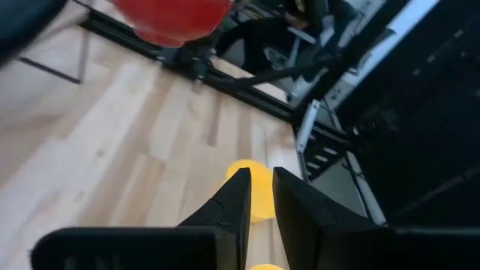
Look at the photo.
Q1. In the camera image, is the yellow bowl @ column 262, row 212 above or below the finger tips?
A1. below

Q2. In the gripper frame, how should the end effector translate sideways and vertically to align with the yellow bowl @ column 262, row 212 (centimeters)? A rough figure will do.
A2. right by 3, down by 22

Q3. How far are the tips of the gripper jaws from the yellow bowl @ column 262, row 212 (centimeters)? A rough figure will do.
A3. 35

